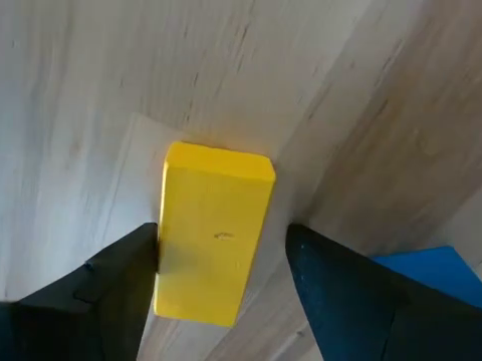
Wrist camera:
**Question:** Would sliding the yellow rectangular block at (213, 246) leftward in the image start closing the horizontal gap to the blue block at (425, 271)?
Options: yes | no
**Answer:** no

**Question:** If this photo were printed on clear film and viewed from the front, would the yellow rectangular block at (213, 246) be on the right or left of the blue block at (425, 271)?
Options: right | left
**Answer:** left

